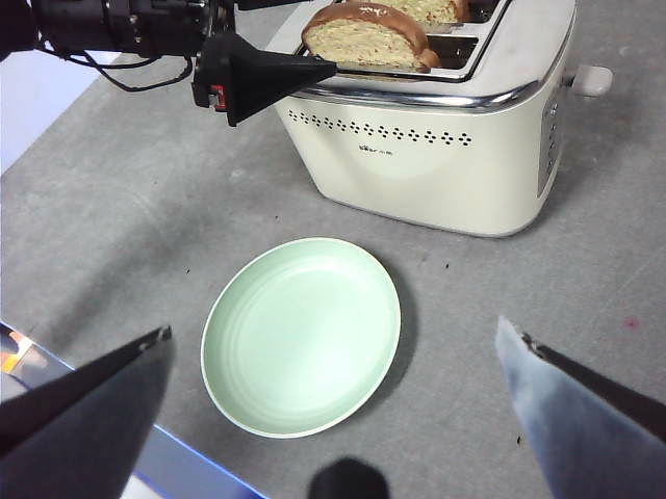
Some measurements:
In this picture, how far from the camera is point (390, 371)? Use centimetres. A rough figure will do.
About 42 centimetres.
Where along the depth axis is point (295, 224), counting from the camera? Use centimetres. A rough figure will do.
55 centimetres or so.
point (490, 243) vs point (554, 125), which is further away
Point (490, 243).
